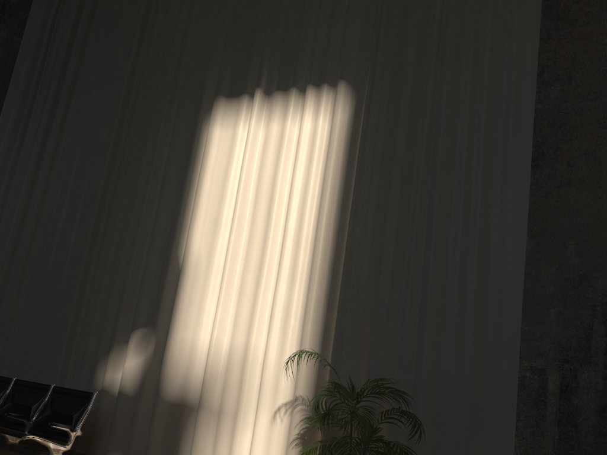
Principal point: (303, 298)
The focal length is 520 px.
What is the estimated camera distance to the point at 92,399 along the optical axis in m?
5.05

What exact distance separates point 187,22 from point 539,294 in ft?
18.3

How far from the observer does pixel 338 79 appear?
18.6 feet

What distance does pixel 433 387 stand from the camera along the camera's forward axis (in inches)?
177

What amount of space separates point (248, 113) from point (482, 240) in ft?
10.3

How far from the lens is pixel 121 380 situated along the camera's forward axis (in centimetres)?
587

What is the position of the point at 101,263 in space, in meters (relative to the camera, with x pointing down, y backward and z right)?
(-0.43, -6.52, -2.53)

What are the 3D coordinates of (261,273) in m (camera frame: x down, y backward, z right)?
(-0.26, -5.45, -0.44)

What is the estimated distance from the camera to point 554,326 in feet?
14.3

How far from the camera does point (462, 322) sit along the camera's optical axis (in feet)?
14.8

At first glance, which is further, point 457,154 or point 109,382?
point 109,382

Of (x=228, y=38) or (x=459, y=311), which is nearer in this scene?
(x=459, y=311)

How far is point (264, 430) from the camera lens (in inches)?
199

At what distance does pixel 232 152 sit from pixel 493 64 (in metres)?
2.88

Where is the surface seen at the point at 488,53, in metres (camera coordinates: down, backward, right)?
(-2.36, -5.03, 1.79)

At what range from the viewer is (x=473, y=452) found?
425 cm

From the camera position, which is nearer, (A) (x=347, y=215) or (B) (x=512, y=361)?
(B) (x=512, y=361)

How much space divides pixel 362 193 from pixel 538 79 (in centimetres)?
193

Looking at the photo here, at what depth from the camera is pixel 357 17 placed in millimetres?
5730

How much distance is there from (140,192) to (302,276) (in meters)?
2.61

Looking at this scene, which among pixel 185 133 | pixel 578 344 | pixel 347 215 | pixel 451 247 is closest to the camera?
pixel 578 344

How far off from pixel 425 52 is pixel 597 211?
2301 mm

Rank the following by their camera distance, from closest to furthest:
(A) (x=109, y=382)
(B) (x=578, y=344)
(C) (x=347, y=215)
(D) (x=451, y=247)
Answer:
(B) (x=578, y=344), (D) (x=451, y=247), (C) (x=347, y=215), (A) (x=109, y=382)
